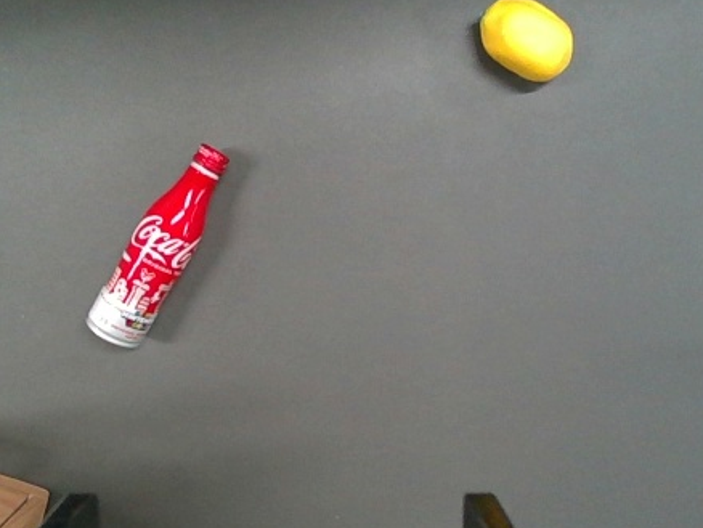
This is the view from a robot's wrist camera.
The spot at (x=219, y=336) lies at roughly 57 cm from the camera.
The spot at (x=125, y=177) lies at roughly 54 cm from the camera.
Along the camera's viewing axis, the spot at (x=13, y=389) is 56 cm out.
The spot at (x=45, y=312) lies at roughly 55 cm from the camera.
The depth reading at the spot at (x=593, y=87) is 56 cm.
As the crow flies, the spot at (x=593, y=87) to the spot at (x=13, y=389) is 60 cm.
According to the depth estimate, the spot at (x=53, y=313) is 55 cm from the camera.
